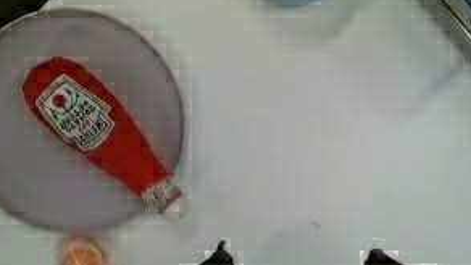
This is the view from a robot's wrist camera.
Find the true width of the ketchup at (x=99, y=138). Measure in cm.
Something like 6.0 cm.
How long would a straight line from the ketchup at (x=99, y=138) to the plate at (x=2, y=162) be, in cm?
My estimate is 11.9 cm.
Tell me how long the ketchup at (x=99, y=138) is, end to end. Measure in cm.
Somewhere around 19.1 cm.
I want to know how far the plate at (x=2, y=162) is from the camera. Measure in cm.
Close to 52.7 cm.
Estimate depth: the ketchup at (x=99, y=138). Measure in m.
0.489 m, roughly.
